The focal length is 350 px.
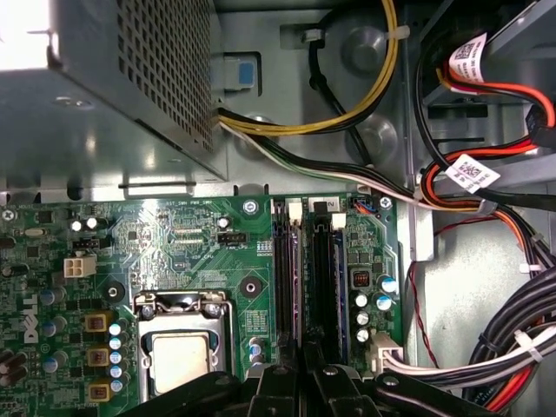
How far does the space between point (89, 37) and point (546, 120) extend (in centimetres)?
13.3

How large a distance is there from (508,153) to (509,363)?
0.080m

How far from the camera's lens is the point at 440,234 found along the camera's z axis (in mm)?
200

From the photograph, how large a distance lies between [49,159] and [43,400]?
5.94 inches

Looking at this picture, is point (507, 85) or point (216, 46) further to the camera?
point (216, 46)

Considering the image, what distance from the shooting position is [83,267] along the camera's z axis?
0.178 metres

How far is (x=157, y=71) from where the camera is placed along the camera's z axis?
88 millimetres

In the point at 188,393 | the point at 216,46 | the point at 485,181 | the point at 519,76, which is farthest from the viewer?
the point at 216,46

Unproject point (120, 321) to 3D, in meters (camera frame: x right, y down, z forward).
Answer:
(-0.084, 0.058, 0.183)

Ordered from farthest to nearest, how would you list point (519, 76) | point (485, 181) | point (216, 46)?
point (216, 46) → point (519, 76) → point (485, 181)

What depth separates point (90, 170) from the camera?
0.137 meters

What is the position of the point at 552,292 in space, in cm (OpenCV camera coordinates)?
(10.6, 3.0, 13.1)

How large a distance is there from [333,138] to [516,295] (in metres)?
0.116

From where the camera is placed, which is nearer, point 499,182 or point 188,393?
point 188,393

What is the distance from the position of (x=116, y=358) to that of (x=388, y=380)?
0.145m

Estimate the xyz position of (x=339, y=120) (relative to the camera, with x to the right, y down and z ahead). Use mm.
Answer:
(29, -42, 157)

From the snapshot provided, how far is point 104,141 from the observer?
89mm

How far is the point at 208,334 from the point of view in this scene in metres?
0.180

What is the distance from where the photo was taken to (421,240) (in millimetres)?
191

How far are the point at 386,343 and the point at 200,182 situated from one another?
0.416 ft

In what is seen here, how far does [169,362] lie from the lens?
18.0cm

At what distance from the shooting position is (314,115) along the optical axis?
0.647ft

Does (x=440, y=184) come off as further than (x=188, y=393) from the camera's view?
Yes
